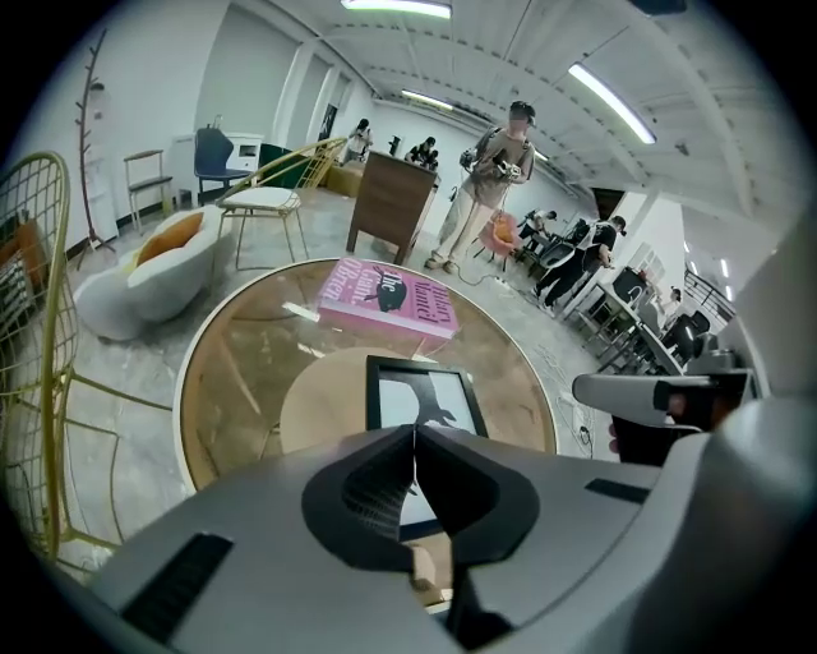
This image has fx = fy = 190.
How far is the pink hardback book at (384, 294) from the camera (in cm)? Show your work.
Real size: about 23.8 cm
Edges: (326, 281), (451, 310)
Size in the image = sqrt((451 - 326)^2 + (310 - 281)^2) = 128 px
Distance from the camera = focal length * real size / size in the image = 190 * 23.8 / 128 = 35.3 cm
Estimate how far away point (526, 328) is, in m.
1.65
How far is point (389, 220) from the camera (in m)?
1.22
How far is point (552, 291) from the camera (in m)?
2.35
